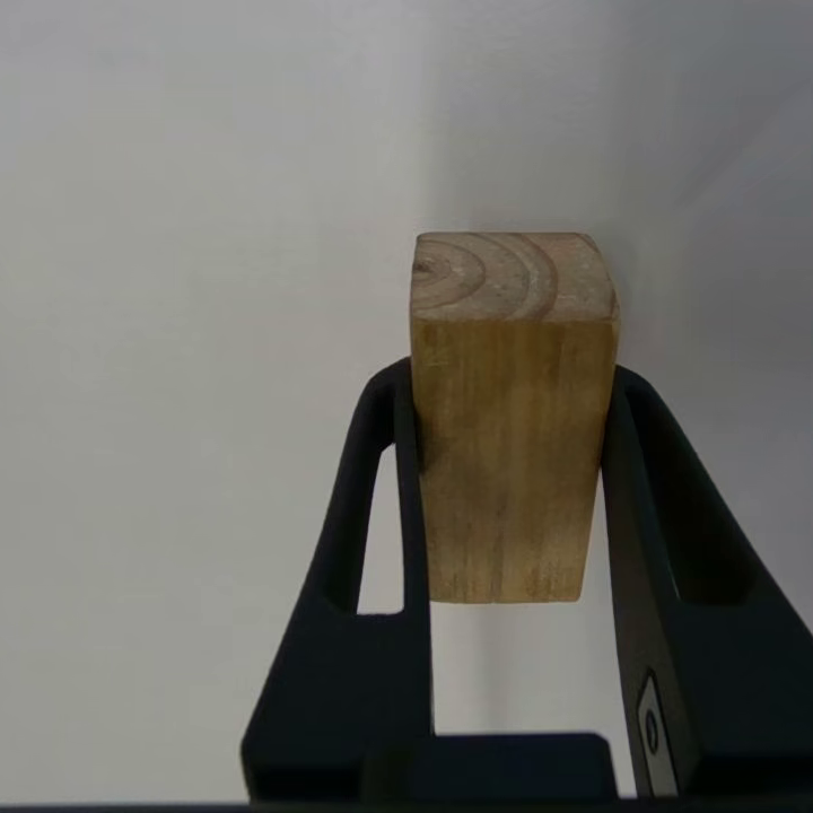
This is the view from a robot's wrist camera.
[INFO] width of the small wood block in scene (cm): 3
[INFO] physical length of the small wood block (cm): 6
